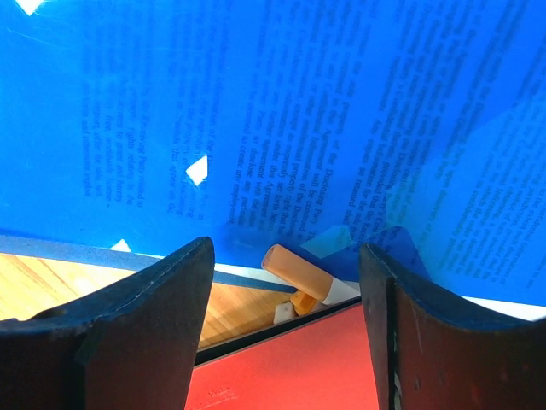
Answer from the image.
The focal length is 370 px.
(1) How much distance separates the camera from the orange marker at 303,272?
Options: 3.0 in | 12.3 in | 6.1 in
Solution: 6.1 in
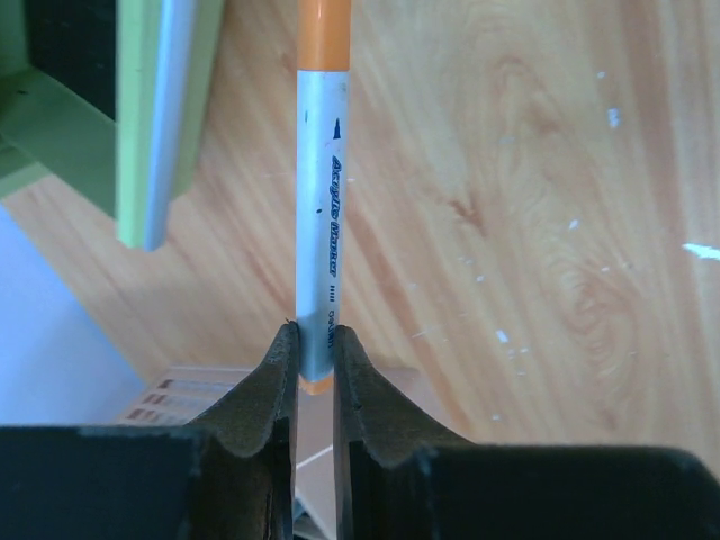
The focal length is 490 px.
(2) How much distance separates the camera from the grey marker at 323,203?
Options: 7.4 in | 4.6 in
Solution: 4.6 in
